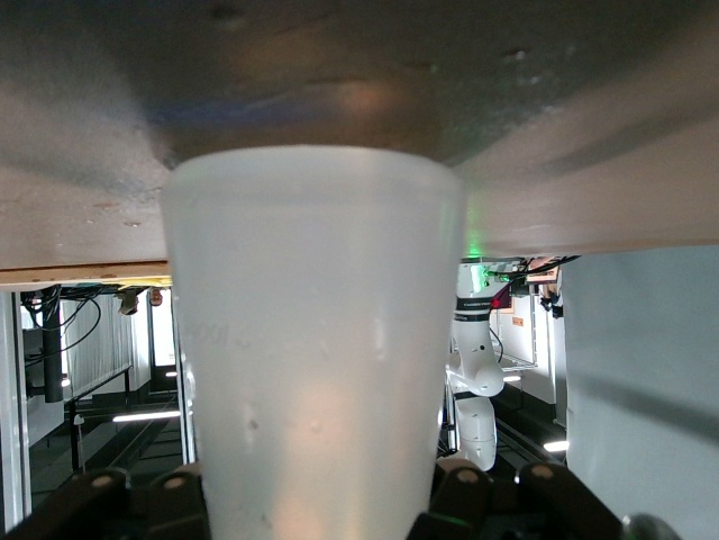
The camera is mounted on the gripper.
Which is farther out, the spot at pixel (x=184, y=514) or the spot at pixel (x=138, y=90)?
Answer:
the spot at pixel (x=184, y=514)
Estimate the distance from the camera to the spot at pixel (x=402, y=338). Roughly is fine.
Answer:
99 millimetres
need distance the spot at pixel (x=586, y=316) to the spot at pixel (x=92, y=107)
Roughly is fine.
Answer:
2163 millimetres
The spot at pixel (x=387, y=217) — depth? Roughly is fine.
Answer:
91 millimetres
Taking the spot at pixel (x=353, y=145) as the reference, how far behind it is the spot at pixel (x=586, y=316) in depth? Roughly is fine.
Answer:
1854 millimetres
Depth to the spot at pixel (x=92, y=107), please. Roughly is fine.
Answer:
68 millimetres
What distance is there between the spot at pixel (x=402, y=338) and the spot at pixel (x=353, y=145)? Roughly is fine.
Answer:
43 millimetres
